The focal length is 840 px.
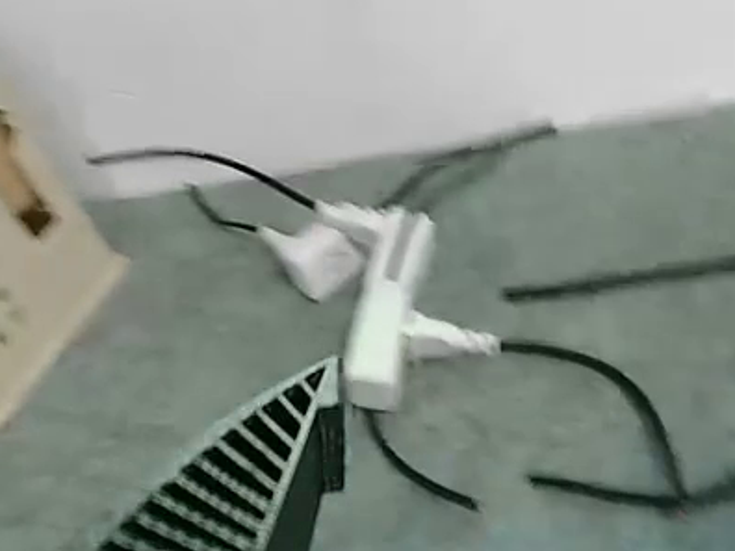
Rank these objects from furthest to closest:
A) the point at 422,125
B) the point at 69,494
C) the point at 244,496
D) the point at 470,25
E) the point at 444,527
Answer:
the point at 422,125 > the point at 470,25 > the point at 69,494 > the point at 444,527 > the point at 244,496

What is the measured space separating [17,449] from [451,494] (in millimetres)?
237

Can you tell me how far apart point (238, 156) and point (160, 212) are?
6.7 centimetres

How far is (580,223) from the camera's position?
413mm

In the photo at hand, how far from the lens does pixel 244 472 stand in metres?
0.104

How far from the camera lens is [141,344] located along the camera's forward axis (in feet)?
1.514

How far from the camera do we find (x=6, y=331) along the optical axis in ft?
1.480

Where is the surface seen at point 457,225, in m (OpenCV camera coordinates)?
(0.048, -0.027, 0.444)

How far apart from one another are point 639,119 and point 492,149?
83mm

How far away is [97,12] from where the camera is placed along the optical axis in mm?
491

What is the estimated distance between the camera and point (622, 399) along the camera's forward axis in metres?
0.328

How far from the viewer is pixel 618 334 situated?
0.352 metres

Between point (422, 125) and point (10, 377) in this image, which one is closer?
point (10, 377)

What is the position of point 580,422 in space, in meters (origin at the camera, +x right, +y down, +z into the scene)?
(0.083, 0.057, 0.327)

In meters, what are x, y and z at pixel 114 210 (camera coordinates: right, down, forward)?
(-0.177, -0.045, 0.589)

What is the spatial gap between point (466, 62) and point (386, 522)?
0.260 metres

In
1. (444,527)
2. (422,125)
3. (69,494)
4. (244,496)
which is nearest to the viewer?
(244,496)

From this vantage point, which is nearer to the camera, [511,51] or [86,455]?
[86,455]

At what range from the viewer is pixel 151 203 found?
0.580 metres

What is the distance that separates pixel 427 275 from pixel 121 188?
27.1 cm

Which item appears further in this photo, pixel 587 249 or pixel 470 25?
pixel 470 25

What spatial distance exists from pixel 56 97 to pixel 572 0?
1.082 ft

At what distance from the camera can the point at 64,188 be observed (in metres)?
0.485
